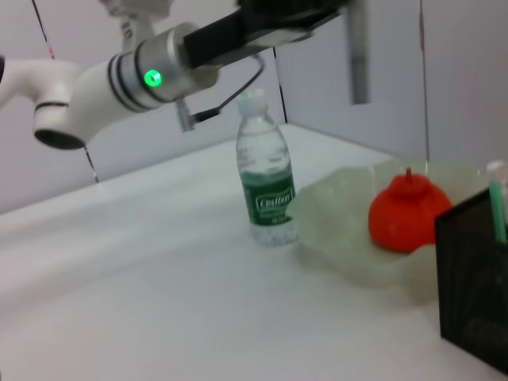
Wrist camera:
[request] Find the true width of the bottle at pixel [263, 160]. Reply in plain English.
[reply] roughly 5.7 cm
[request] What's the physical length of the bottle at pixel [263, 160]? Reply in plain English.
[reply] I'd say 17.8 cm.
